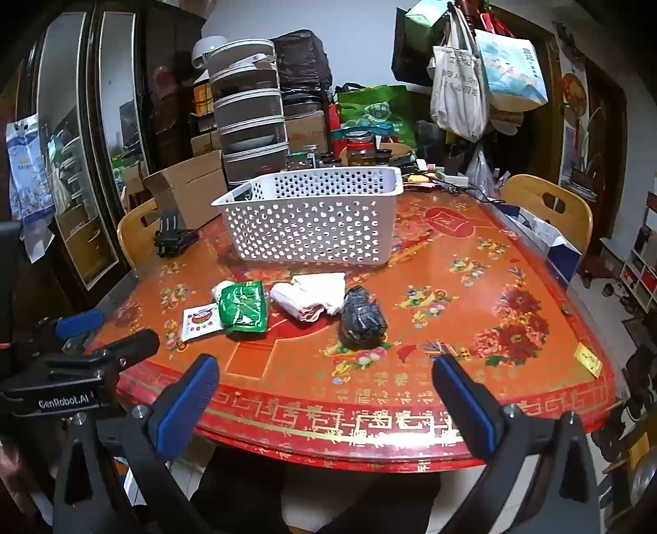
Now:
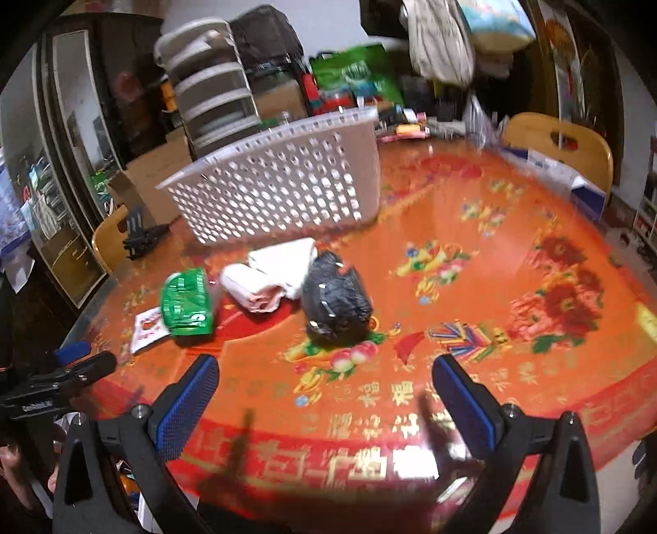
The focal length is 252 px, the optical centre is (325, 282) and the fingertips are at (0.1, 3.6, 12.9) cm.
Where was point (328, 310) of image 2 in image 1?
[362, 324]
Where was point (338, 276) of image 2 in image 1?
[368, 304]
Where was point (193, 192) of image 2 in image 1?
[248, 217]
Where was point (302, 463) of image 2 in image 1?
[338, 419]
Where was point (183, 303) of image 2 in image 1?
[243, 307]
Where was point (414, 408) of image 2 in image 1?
[408, 388]
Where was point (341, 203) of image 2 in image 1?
[366, 249]
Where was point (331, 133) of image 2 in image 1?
[370, 199]
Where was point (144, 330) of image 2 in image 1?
[195, 323]
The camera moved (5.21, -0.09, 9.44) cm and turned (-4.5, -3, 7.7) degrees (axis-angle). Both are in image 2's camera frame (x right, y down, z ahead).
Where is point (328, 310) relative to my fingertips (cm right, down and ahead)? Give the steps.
Same point in image 1: (362, 324)
Lens distortion: small
Corrected for the turn = (362, 324) rotated by (4.5, 3, -7.7) degrees = (379, 298)
Parallax in x = 379 - 328 = 51 px
Pixels from centre = 379 - 325 = 54 px
Depth = (focal length · move right - pixels from centre · move ahead) / parallax = (252 · 5.21 - 54 · 9.44) / 51 = (1312.92 - 509.76) / 51 = 803.16 / 51 = 15.7 cm
Right of the camera = (x - centre x) · depth / focal length = (328 - 325) · 15.7 / 252 = 0.2 cm
Down from the camera = (y - centre y) · depth / focal length = (310 - 282) · 15.7 / 252 = 1.7 cm
From the fingertips = (right, down, depth) - fingertips = (0.2, 1.7, 15.7) - (0.1, 3.6, 12.9) = (0.1, -1.9, 2.8) cm
Between the fingers? no
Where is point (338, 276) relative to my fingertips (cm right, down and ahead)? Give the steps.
Same point in image 1: (368, 304)
Lens distortion: small
Corrected for the turn = (368, 304) rotated by (4.5, 3, -7.7) degrees = (383, 277)
Parallax in x = 383 - 338 = 45 px
Pixels from centre = 383 - 325 = 58 px
Depth = (focal length · move right - pixels from centre · move ahead) / parallax = (252 · 5.21 - 58 · 9.44) / 45 = (1312.92 - 547.52) / 45 = 765.4 / 45 = 17.0 cm
Right of the camera = (x - centre x) · depth / focal length = (338 - 325) · 17.0 / 252 = 0.9 cm
Down from the camera = (y - centre y) · depth / focal length = (276 - 282) · 17.0 / 252 = -0.4 cm
From the fingertips = (right, down, depth) - fingertips = (0.9, -0.4, 17.0) - (0.1, 3.6, 12.9) = (0.8, -4.0, 4.1) cm
Between the fingers? no
